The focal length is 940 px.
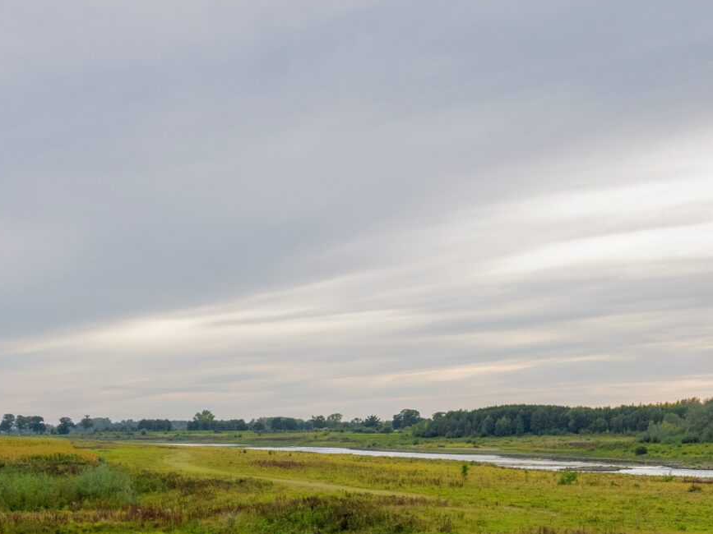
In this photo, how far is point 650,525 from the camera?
43124 millimetres

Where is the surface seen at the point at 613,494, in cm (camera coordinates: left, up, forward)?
(-1772, -1548, 6226)

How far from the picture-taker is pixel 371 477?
7793cm

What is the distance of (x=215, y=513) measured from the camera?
49.5 meters

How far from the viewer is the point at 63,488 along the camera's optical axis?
6339 cm

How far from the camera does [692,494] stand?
2384 inches

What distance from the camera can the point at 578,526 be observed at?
41.9 metres

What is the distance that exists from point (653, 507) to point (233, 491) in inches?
1039

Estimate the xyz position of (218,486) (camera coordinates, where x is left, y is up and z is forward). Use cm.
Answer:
(898, -1503, 6590)

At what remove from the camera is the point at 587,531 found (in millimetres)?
39490

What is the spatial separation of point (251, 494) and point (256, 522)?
14468 millimetres

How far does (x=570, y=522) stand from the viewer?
4441 centimetres

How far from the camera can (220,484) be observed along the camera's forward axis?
68.0 meters

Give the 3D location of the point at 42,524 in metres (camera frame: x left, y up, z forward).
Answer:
(14.20, -11.95, 45.79)
